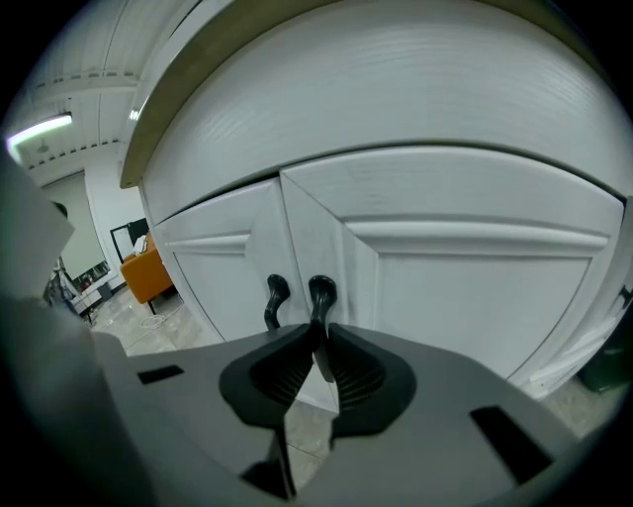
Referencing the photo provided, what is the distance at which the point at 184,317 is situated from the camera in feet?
2.954

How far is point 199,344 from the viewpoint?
2.230 ft

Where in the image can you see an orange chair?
(148, 275)
